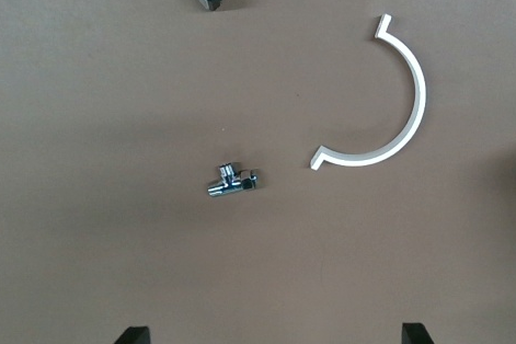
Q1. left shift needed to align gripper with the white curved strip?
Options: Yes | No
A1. No

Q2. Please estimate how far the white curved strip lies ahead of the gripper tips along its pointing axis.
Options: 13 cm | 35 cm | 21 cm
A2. 35 cm

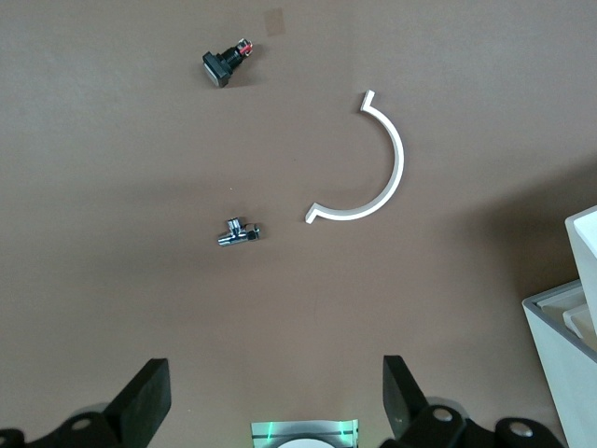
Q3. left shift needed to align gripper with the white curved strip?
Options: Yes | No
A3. No

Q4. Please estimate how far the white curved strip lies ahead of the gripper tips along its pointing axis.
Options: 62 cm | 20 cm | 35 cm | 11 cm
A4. 35 cm

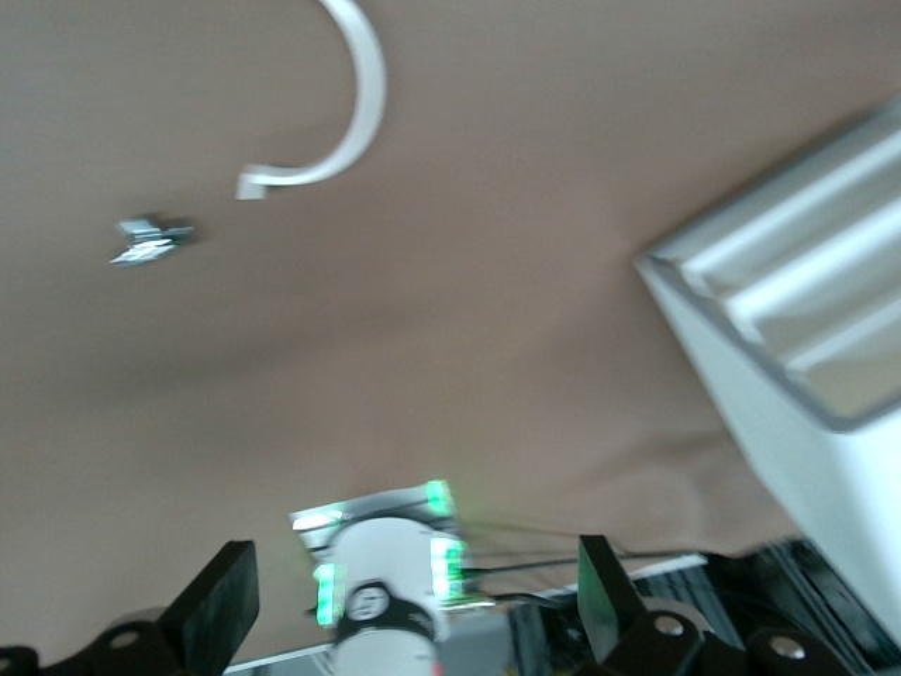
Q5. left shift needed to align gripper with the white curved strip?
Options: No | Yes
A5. Yes

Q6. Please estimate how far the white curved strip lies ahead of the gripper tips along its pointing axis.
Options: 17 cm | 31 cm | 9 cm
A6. 31 cm

